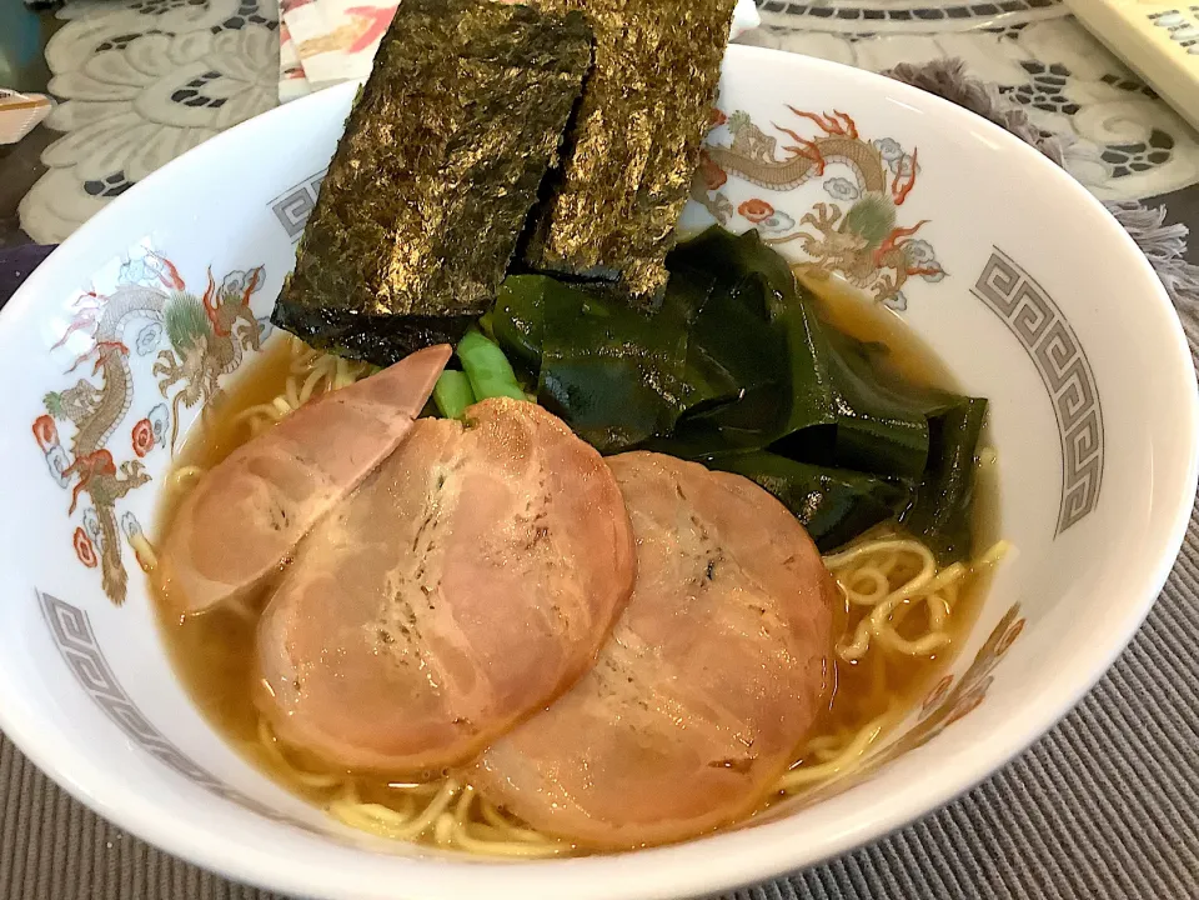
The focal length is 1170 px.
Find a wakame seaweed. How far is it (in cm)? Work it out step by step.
Location: (749, 393)
Edge pixels: (502, 288), (971, 483)
Span in the image = √((971 − 502)² + (483 − 288)²) = 508 px
Physical span ≈ 9.5 cm
Distance from the camera = focal length × physical span ÷ span in the image = 1170 × 9.5 ÷ 508 = 21.9 cm
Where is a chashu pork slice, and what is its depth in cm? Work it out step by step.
Location: (681, 670)
Edge pixels: (587, 843), (774, 501)
Span in the image = √((774 − 587)² + (843 − 501)²) = 390 px
Physical span ≈ 5.9 cm
Distance from the camera = focal length × physical span ÷ span in the image = 1170 × 5.9 ÷ 390 = 17.7 cm
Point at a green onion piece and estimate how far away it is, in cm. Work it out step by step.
Location: (487, 368)
Edge pixels: (463, 338), (513, 399)
Span in the image = √((513 − 463)² + (399 − 338)²) = 79 px
Physical span ≈ 1.5 cm
Distance from the camera = focal length × physical span ÷ span in the image = 1170 × 1.5 ÷ 79 = 22.2 cm
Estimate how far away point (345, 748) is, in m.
0.18
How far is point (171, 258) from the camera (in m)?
0.21
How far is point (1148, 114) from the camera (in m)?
0.29
